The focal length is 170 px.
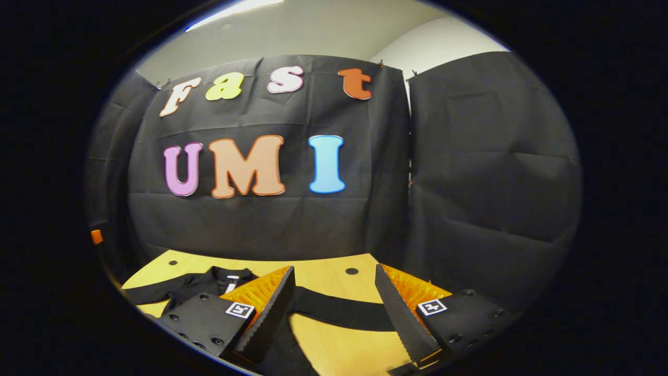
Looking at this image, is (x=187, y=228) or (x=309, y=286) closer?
(x=309, y=286)

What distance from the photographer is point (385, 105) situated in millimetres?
755

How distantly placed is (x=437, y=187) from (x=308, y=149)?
0.66m

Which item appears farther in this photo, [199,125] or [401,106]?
[401,106]

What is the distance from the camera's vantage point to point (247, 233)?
2.332ft

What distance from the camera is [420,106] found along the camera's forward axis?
727 millimetres

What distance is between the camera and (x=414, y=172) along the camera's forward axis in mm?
873

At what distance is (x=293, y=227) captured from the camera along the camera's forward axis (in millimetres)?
748

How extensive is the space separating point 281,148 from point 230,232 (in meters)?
0.49

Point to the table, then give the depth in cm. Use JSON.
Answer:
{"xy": [323, 273], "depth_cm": 61.7}

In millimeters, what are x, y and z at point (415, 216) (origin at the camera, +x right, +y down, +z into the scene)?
(492, 77, 895)

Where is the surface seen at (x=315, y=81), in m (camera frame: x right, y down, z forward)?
(-0.072, -0.723, 0.681)

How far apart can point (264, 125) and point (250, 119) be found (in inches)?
3.34

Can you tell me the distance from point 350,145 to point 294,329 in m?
0.82

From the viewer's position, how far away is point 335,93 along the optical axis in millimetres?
712

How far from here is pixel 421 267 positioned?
85.3 cm

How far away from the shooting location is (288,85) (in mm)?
664

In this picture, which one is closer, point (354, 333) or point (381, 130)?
point (354, 333)
